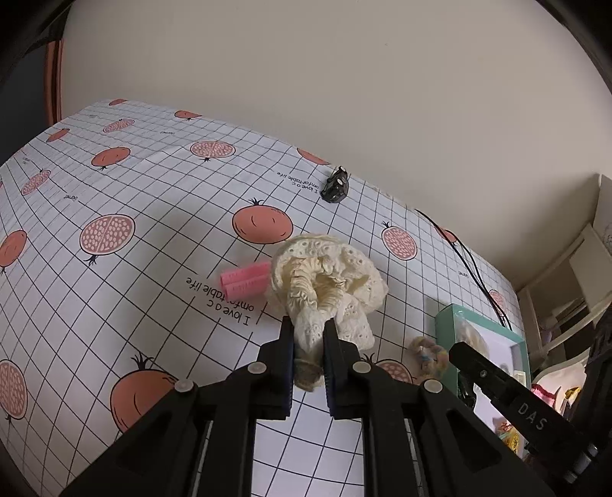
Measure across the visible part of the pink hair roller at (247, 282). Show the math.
True size ≈ 2.7 cm
Edges: (243, 267), (251, 297)
Apparent size = √((251 − 243)² + (297 − 267)²) = 31 px
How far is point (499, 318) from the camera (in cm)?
31.3
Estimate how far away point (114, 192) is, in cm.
21.6
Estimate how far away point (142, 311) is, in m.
0.160
